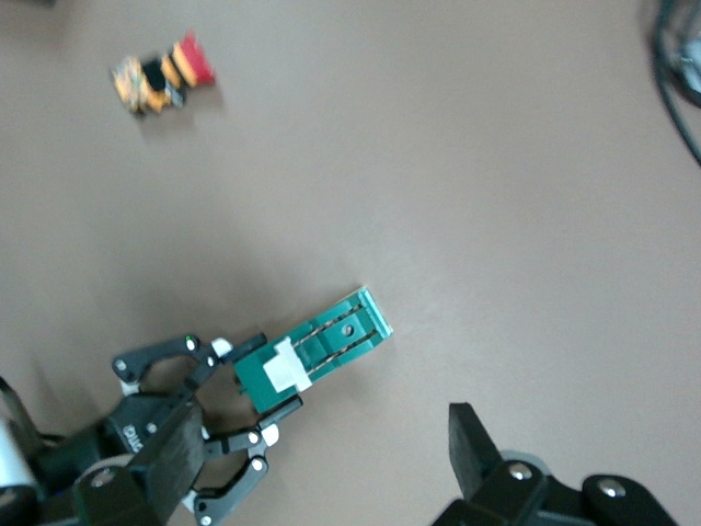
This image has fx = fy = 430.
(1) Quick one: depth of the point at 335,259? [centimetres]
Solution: 36.0
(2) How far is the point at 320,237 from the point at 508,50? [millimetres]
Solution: 242
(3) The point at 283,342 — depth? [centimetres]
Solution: 31.2
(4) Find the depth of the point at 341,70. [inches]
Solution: 14.8
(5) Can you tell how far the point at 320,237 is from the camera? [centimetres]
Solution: 36.1
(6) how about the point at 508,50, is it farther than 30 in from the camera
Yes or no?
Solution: No.
